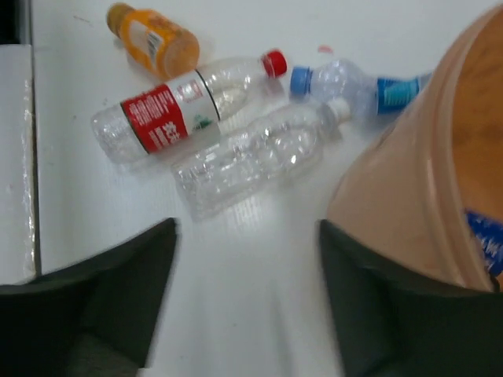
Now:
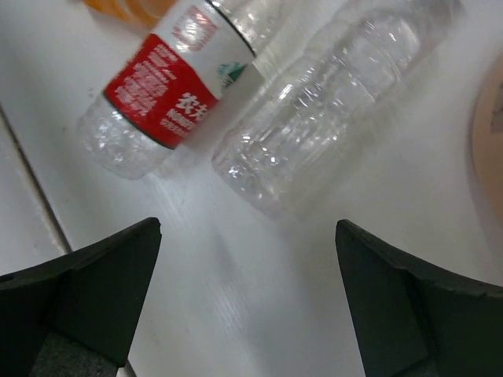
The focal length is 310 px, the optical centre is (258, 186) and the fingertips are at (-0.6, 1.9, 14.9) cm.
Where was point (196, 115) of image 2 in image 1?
[171, 138]
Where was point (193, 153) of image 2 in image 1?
[158, 164]
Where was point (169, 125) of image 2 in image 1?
[153, 136]
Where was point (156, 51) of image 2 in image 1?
[163, 93]
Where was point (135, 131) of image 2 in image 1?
[131, 132]
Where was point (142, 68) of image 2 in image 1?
[151, 99]
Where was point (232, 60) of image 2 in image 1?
[204, 115]
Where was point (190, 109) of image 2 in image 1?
[169, 133]
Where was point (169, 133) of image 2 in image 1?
[151, 141]
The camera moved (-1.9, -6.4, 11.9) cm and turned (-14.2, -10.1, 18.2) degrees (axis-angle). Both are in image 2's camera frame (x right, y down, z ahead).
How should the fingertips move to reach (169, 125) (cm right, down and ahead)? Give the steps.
Match in image 1: (153, 136)
Lens distortion: small
Corrected for the turn = (153, 136) rotated by (14.2, 10.1, -18.2) degrees = (184, 86)
Parallax in y = 86 − 125 = -39 px
Pixels from centre = 86 − 186 = -100 px
Depth = (focal length × move down − pixels from centre × move ahead) ÷ parallax = (310 × (-6.4) − (-100) × 11.9) ÷ (-39) = (-1984 − (-1190)) ÷ (-39) = -794 ÷ (-39) = 20.4 cm
Right of the camera = (x − centre x) × depth ÷ focal length = (169 − 258) × 20.4 ÷ 310 = -5.9 cm
Down from the camera = (y − centre y) × depth ÷ focal length = (125 − 186) × 20.4 ÷ 310 = -4.0 cm
From the fingertips = (right, down, depth) − fingertips = (-5.9, -4.0, 20.4) − (-0.6, 1.9, 14.9) = (-5.3, -5.9, 5.5) cm
Is that point where the fingertips would close? no
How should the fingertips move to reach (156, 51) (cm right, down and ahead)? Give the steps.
Match in image 1: (163, 93)
Lens distortion: small
Corrected for the turn = (163, 93) rotated by (14.2, 10.1, -18.2) degrees = (176, 38)
Parallax in x = 176 − 156 = 20 px
Pixels from centre = 176 − 258 = -82 px
Depth = (focal length × move right − pixels from centre × move ahead) ÷ parallax = (310 × (-1.9) − (-82) × 11.9) ÷ 20 = (-589 − (-975.8)) ÷ 20 = 386.8 ÷ 20 = 19.3 cm
Right of the camera = (x − centre x) × depth ÷ focal length = (156 − 258) × 19.3 ÷ 310 = -6.4 cm
Down from the camera = (y − centre y) × depth ÷ focal length = (51 − 186) × 19.3 ÷ 310 = -8.4 cm
From the fingertips = (right, down, depth) − fingertips = (-6.4, -8.4, 19.3) − (-0.6, 1.9, 14.9) = (-5.8, -10.3, 4.4) cm
Is that point where the fingertips would close? no
